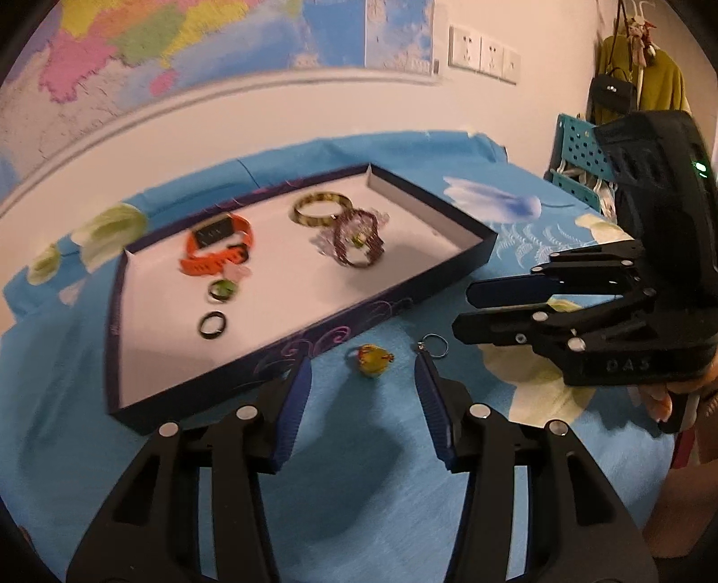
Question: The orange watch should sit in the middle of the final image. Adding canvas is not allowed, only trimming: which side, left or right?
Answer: right

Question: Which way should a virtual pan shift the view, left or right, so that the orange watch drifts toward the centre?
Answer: left

